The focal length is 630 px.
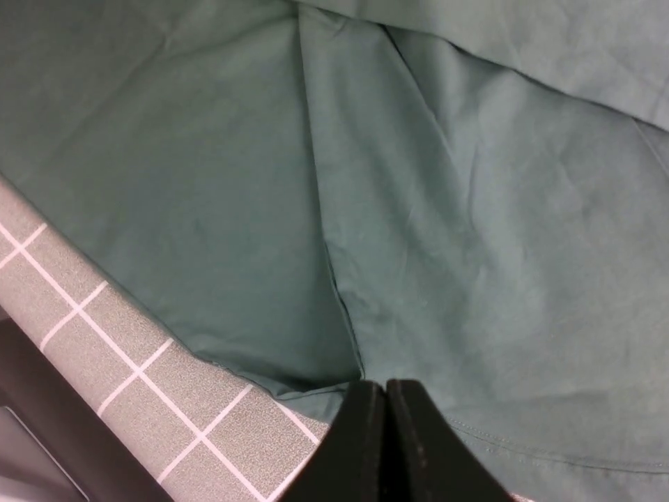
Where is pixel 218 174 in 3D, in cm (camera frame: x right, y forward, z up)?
(-6.4, 35.5, 4.2)

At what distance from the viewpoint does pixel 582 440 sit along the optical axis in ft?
1.049

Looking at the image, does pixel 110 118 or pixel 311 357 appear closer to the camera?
pixel 311 357

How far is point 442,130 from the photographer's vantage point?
1.132ft

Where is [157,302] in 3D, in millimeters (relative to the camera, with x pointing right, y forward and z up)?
(-96, 348, -28)

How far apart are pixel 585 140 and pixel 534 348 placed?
0.380 feet

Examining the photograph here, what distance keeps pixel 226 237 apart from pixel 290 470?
0.422 feet

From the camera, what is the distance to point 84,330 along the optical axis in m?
0.350

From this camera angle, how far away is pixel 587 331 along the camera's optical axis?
325 millimetres

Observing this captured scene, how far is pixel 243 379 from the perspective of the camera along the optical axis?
1.112 feet

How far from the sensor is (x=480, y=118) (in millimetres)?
345

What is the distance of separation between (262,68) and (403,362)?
0.182 meters

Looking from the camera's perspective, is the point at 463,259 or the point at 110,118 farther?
the point at 110,118

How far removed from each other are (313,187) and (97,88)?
0.448ft

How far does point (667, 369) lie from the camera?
32.0 centimetres

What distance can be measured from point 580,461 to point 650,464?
3.5 centimetres

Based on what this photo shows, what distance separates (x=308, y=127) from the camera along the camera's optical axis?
1.163 ft

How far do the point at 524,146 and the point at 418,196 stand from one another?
64 millimetres

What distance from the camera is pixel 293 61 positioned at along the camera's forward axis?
1.183 ft

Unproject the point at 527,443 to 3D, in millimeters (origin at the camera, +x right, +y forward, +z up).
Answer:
(99, 321, -100)

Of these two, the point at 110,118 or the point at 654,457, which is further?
the point at 110,118
